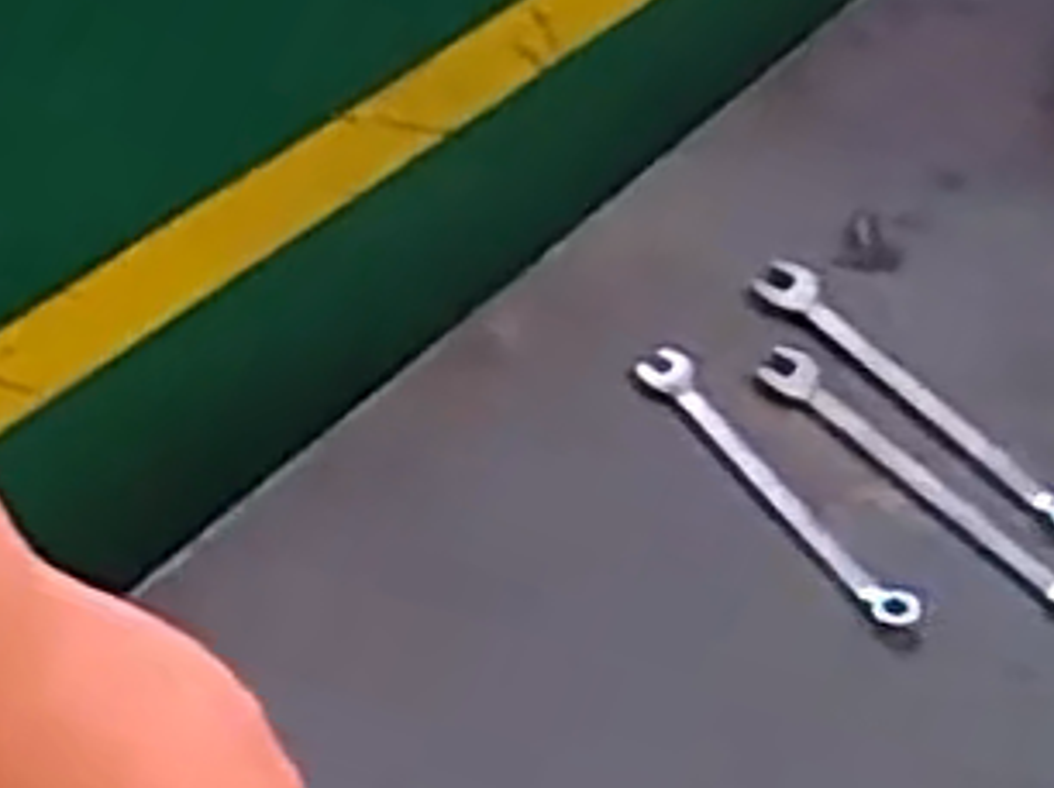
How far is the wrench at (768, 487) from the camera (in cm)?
82.7
